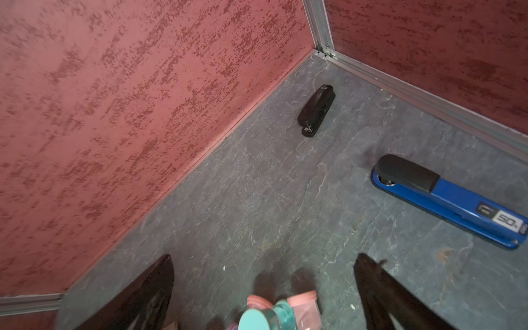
Q: checking depth order, the black stapler at (316, 108) or the blue stapler at (413, 183) nearer the camera?
A: blue stapler
Q: Let's figure out how wide the black stapler at (316, 108) is. I need it in m. Digits only.
A: 0.05
